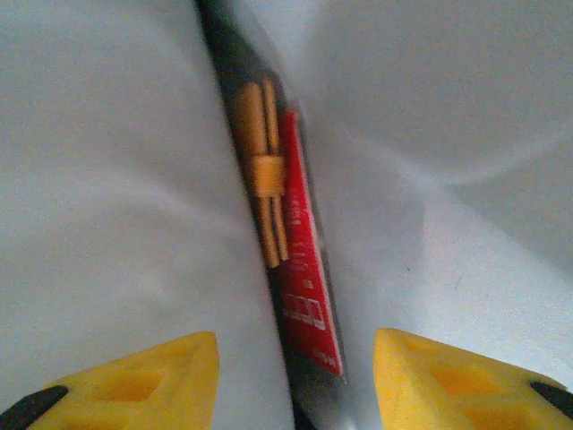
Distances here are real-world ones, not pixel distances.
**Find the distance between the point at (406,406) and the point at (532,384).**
22 millimetres

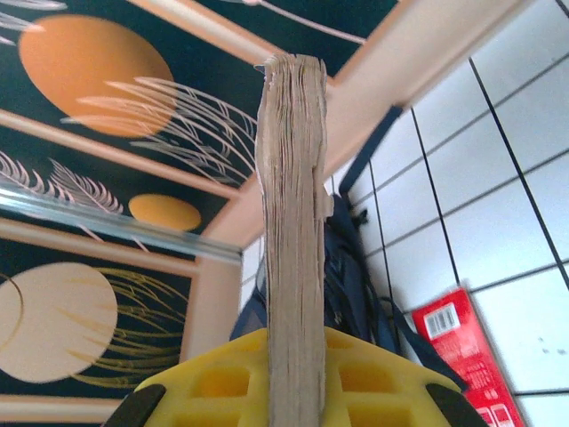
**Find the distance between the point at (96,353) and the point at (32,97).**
539 millimetres

